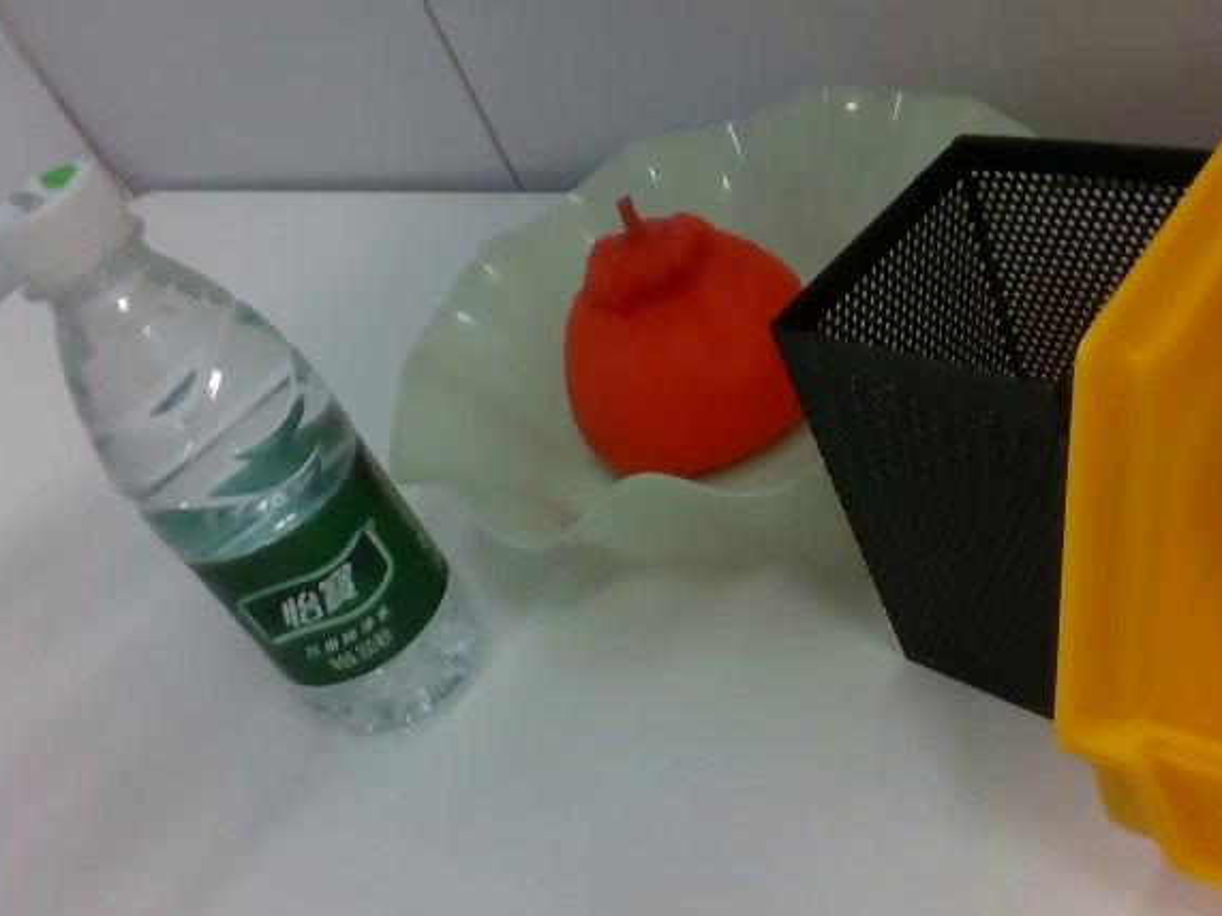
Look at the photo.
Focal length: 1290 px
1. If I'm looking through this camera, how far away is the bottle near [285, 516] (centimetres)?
34.1
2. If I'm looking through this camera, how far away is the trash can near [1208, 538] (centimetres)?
23.4
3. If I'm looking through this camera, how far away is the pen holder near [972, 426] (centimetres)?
24.6
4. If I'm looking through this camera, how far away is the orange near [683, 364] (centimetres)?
39.8
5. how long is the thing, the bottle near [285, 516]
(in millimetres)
180
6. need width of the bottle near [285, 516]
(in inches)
2.3
